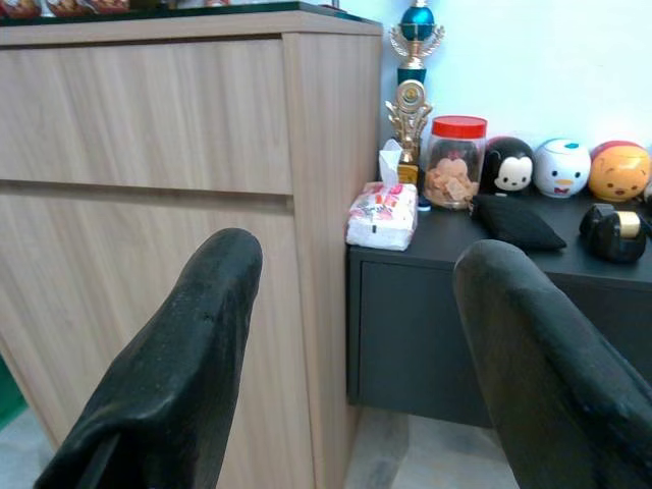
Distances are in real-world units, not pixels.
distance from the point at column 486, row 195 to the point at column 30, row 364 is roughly 86 centimetres
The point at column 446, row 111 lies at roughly 88 centimetres from the camera.
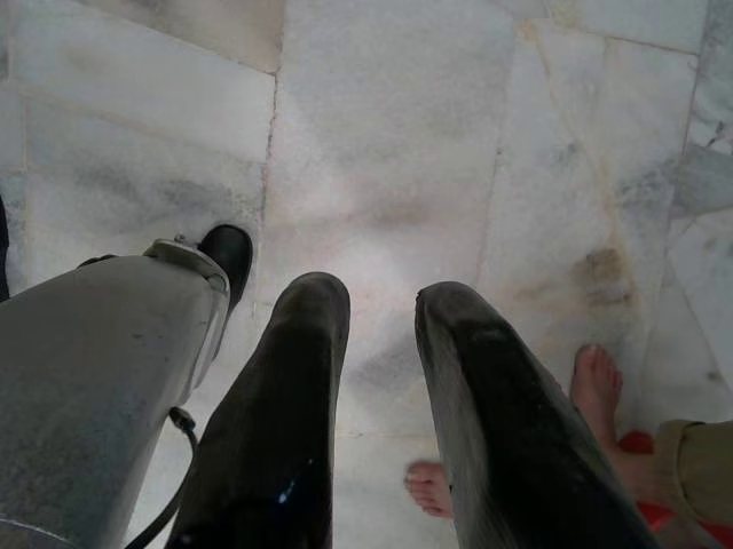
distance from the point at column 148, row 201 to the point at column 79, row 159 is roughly 9 centimetres
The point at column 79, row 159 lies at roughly 56 centimetres from the camera.
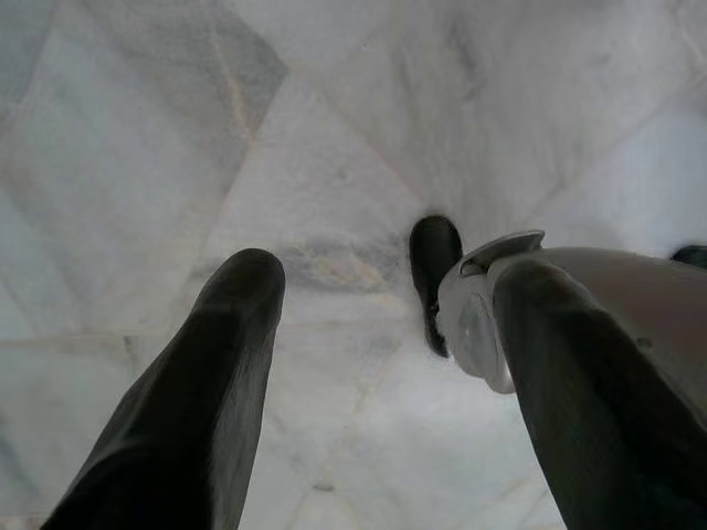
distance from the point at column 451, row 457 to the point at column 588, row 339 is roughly 65 centimetres
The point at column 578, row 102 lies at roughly 55 centimetres from the camera.
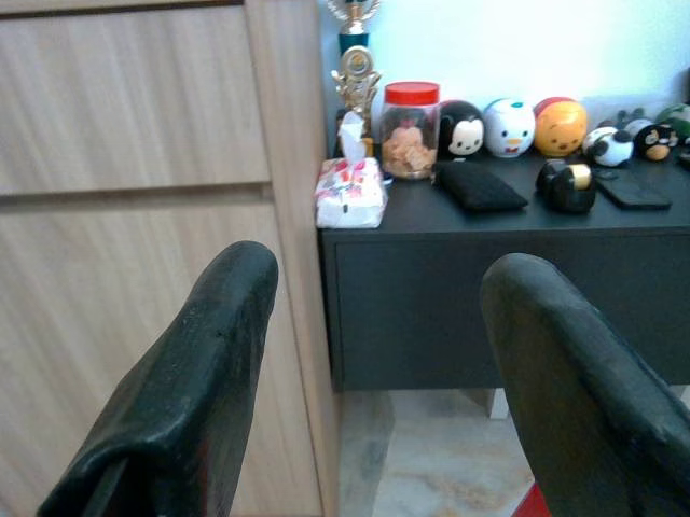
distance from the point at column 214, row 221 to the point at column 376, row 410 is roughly 72 centimetres
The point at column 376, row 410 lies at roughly 101 centimetres from the camera.
